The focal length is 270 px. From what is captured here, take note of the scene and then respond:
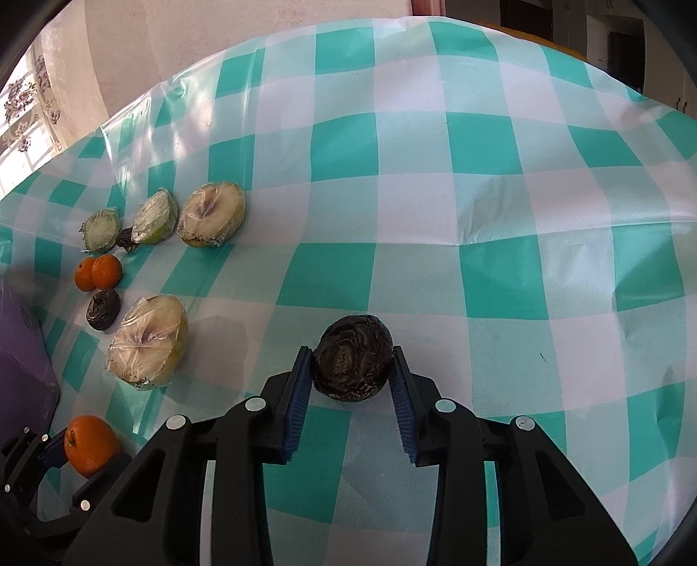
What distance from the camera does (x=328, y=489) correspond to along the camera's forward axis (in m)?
0.094

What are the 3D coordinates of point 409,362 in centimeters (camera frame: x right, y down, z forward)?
(2.9, 3.7, 12.9)

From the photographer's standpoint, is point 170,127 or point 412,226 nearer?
point 412,226

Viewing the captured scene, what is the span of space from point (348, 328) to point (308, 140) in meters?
0.171

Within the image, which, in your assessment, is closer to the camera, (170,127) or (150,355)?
(150,355)

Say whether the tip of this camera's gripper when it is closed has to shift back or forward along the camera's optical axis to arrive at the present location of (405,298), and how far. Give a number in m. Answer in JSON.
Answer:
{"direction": "forward", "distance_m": 0.024}

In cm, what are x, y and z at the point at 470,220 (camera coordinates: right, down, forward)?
(8.3, -4.7, 17.0)

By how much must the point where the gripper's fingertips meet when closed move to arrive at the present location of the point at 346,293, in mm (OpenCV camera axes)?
(-3, -34, 31)

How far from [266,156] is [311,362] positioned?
0.189 meters

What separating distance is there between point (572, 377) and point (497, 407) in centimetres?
5.3

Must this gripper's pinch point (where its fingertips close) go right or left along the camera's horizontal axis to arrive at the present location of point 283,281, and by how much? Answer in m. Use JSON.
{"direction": "left", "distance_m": 0.045}

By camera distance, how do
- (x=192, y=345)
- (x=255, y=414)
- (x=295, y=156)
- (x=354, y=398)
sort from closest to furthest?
(x=255, y=414) → (x=354, y=398) → (x=192, y=345) → (x=295, y=156)

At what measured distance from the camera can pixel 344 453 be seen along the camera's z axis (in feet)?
0.341

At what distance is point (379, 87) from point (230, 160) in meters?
0.152

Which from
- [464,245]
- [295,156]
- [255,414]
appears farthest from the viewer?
[295,156]

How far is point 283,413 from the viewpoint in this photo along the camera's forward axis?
0.076 meters

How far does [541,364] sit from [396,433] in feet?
0.286

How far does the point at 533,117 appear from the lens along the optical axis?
0.489ft

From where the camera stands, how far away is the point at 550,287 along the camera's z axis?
0.445ft

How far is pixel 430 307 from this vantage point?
0.148m

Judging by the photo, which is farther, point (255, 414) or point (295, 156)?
point (295, 156)

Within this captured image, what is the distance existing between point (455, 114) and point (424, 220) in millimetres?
95

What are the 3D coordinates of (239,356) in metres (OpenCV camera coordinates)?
(-0.063, 0.038, 0.140)

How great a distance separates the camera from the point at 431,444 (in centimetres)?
6.5

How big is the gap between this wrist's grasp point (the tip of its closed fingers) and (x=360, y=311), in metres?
0.032

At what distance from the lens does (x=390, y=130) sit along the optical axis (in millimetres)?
184

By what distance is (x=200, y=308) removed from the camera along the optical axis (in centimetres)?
16.6
